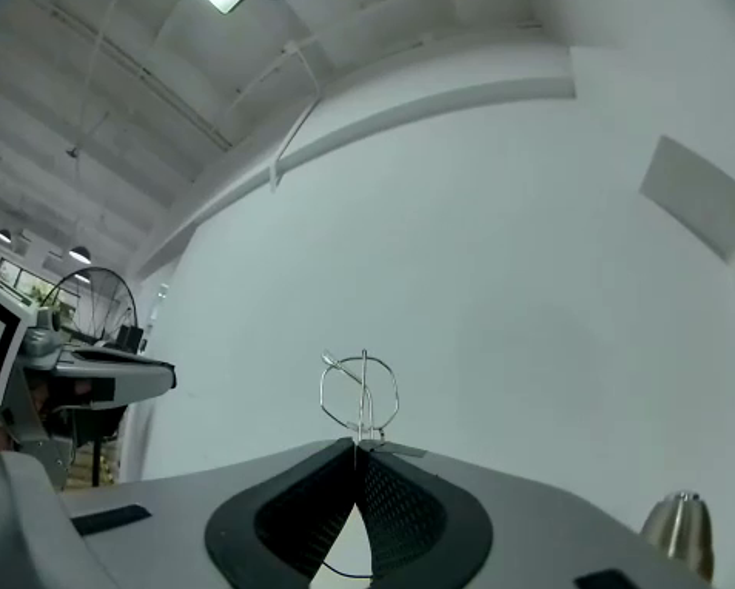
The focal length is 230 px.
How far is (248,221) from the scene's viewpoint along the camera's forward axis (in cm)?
99.8

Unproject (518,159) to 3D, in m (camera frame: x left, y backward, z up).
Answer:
(-0.359, -0.476, 0.330)

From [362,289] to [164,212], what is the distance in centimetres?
418.5

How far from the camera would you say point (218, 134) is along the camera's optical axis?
1.98 meters

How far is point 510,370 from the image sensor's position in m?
0.30

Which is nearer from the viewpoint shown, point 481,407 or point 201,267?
point 481,407

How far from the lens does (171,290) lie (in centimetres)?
121.7

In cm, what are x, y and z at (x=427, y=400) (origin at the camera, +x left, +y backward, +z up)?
(-9.5, -33.3, -16.2)

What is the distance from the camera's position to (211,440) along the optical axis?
1.617 feet

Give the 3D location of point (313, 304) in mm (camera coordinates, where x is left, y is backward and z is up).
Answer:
(128, -545, -23)

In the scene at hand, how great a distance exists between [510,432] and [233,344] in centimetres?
70.9

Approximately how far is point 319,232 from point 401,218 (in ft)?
0.82

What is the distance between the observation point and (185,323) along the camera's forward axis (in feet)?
2.90

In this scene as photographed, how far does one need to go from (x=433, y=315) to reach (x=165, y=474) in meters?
1.04

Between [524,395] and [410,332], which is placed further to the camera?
[410,332]

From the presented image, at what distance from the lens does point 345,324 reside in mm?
473

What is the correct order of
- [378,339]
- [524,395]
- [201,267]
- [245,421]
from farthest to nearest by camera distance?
[201,267] → [245,421] → [378,339] → [524,395]

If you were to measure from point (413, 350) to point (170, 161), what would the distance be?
3584 millimetres

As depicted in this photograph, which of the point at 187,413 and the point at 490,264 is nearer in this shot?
the point at 490,264

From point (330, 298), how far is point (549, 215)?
0.48 metres

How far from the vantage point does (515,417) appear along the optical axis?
0.875 feet

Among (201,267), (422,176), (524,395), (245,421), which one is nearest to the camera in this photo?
(524,395)

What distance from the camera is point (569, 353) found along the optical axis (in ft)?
0.89
